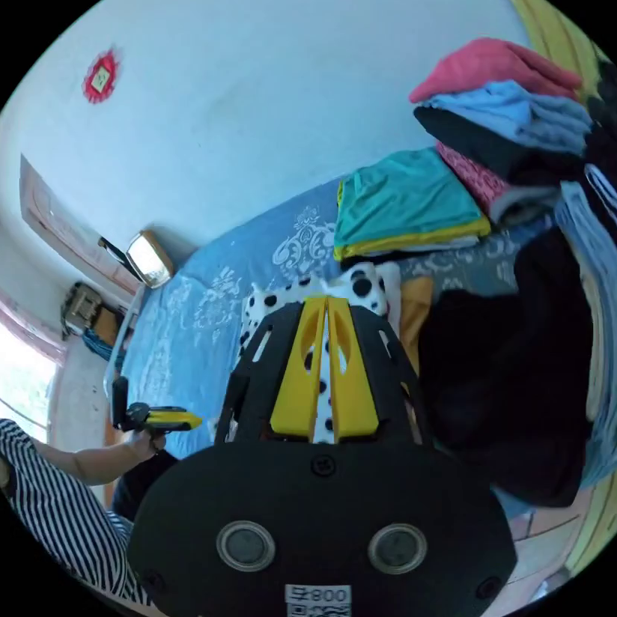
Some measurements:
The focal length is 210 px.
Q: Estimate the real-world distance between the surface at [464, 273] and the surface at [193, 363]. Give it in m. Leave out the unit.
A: 0.956
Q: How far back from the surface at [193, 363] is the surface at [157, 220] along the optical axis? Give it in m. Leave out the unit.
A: 0.398
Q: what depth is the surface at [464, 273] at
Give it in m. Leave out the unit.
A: 0.379
